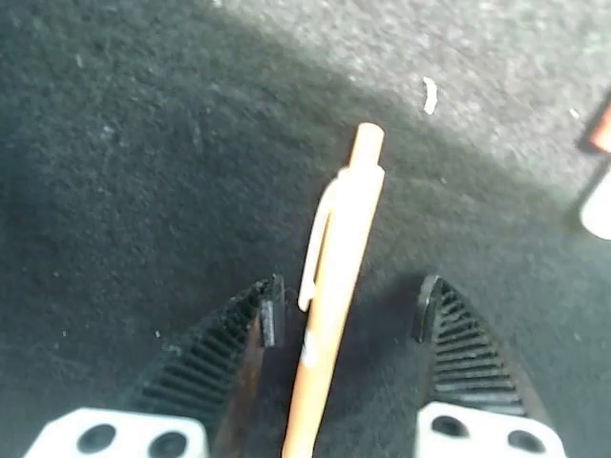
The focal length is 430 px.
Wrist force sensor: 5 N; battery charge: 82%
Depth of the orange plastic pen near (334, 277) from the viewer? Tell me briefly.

Its depth is about 125 mm.

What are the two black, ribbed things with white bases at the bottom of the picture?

They are the fingers of a gripper.

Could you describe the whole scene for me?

A gripper with two ribbed black fingers on white mounts is reaching over an orange pen on a grey, textured surface. Much of the surface is in dark shadow, with a brighter area at the top right. A small white scrap lies near the shadow's edge, and parts of an orange object and a white object show at the right edge.

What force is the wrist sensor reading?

The wrist force sensor reads 5 N.

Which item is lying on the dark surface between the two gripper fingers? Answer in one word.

Pen

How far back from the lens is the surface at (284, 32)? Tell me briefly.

I'd estimate 102 mm.

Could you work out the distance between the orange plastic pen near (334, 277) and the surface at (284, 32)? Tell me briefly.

My estimate is 66 mm.

